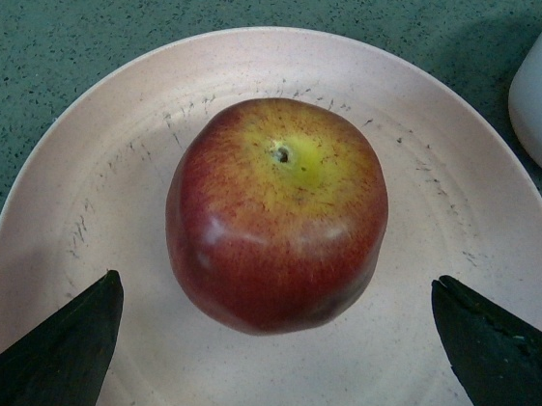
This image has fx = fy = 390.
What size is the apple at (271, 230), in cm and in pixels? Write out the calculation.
Real span ~ 7.5 cm
Edge pixels: (244, 332), (305, 104)
Span in pixels = sqrt((305 - 244)**2 + (332 - 104)**2) = 236 px
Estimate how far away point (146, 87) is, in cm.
18.8
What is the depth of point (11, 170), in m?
0.19
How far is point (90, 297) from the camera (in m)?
0.09
